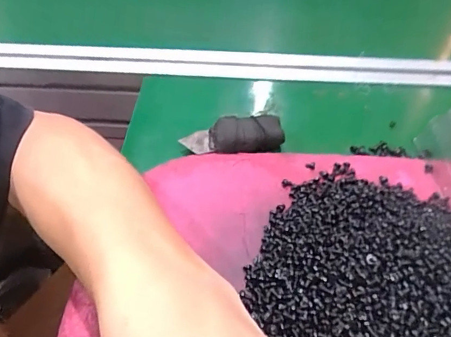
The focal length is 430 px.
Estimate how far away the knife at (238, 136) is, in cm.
30.3
